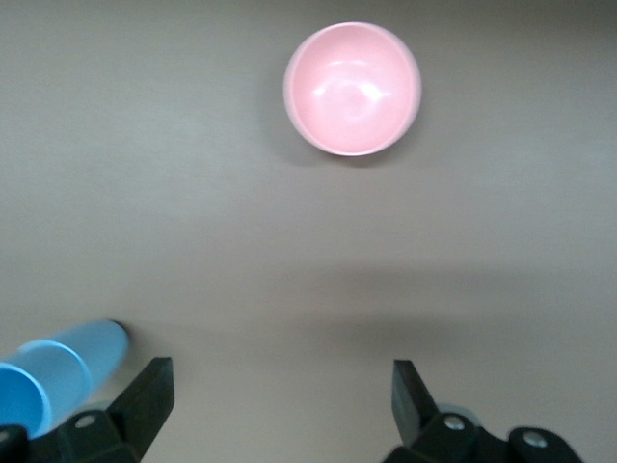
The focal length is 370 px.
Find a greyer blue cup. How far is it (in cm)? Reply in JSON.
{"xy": [54, 371], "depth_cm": 32.8}
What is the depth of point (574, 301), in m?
0.46
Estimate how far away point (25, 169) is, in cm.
44.5
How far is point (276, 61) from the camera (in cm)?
43.5
